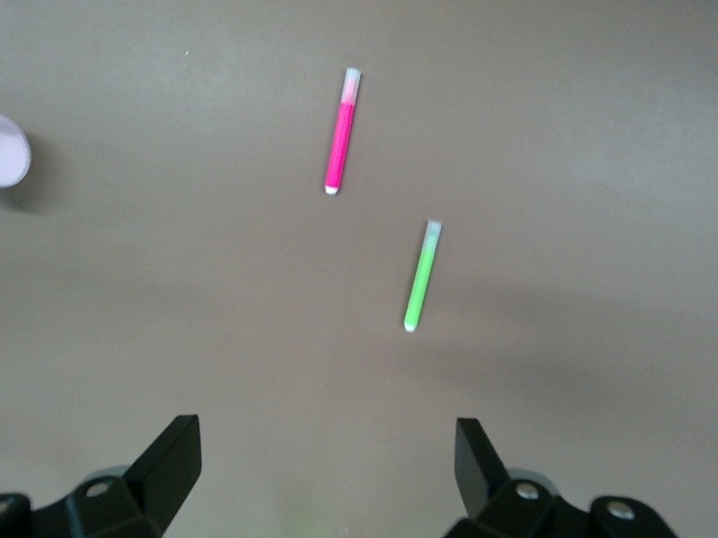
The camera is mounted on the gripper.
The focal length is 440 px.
The Euclidean distance from the green pen at (421, 277) to the magenta pen at (342, 131) measures 0.19m.
In this image, the depth of the green pen at (421, 277) is roughly 0.50m.
Point (406, 434) and the magenta pen at (342, 131) differ in depth, and the closer of them is the magenta pen at (342, 131).
Point (403, 520) appears at a camera distance of 0.59m.
